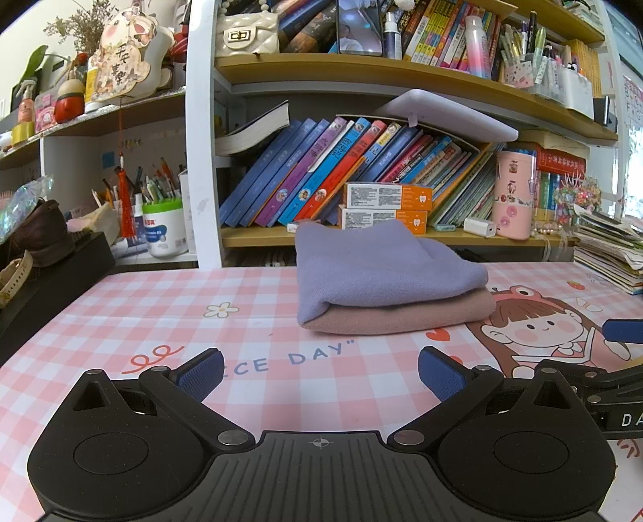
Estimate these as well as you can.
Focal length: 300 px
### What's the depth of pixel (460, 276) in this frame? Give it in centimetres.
Looks like 26.4 cm.

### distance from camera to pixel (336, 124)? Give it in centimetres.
Somewhere near 46.4 cm.

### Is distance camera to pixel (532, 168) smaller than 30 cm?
nope

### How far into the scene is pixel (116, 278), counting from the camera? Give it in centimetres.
40.8 cm from the camera.

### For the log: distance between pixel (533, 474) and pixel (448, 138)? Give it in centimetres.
Looks like 55.3 cm.

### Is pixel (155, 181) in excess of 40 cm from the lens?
yep

